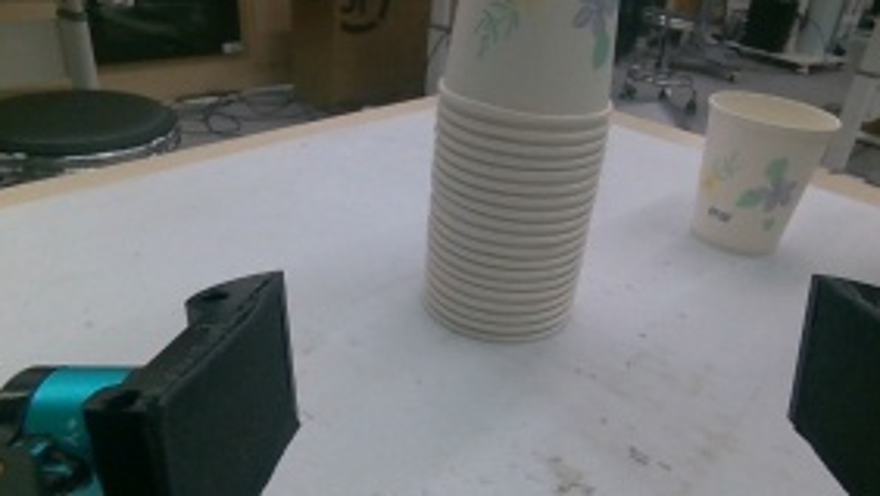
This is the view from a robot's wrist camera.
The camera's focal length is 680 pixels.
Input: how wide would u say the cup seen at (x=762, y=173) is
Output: Maybe 6.1 centimetres.
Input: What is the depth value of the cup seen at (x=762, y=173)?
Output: Depth: 37.4 centimetres.
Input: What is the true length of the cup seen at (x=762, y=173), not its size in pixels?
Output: Maybe 9.8 centimetres.
